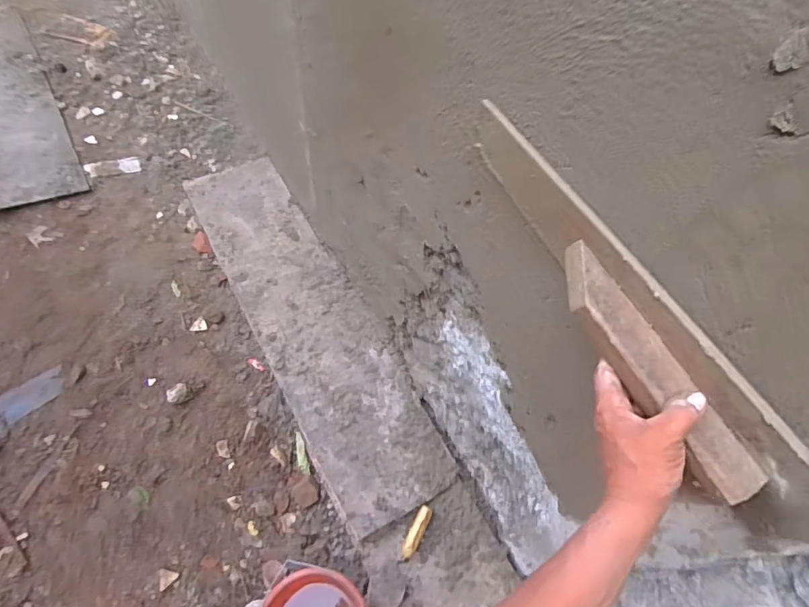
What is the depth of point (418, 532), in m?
1.21
